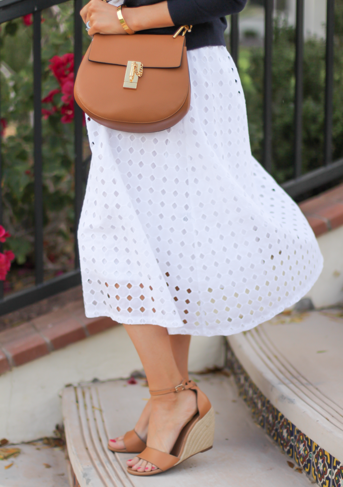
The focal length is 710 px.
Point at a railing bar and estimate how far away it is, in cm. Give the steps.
Location: (37, 153)
Edges: (37, 12), (39, 283)
Span in pixels = sqrt((39 - 37)^2 + (283 - 12)^2) = 271 px
Physical span ≈ 72.8 cm
Depth = focal length * physical span / span in pixels = 710 * 72.8 / 271 = 190.7 cm
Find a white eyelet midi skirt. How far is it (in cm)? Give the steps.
Location: (191, 219)
Edges: (189, 52), (202, 334)
Span in pixels = sqrt((202 - 189)^2 + (334 - 52)^2) = 282 px
Physical span ≈ 60.2 cm
Depth = focal length * physical span / span in pixels = 710 * 60.2 / 282 = 151.6 cm
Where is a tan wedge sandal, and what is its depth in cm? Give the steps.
Location: (187, 435)
Edges: (154, 474), (207, 398)
Span in pixels = sqrt((207 - 154)^2 + (474 - 398)^2) = 93 px
Physical span ≈ 19.9 cm
Depth = focal length * physical span / span in pixels = 710 * 19.9 / 93 = 151.9 cm
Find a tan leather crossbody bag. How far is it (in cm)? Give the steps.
Location: (135, 81)
Edges: (74, 87), (189, 77)
Span in pixels = sqrt((189 - 74)^2 + (87 - 77)^2) = 115 px
Physical span ≈ 22.7 cm
Depth = focal length * physical span / span in pixels = 710 * 22.7 / 115 = 140.1 cm
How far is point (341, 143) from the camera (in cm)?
242.9
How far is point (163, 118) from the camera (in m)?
1.389
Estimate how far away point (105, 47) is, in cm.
142.6
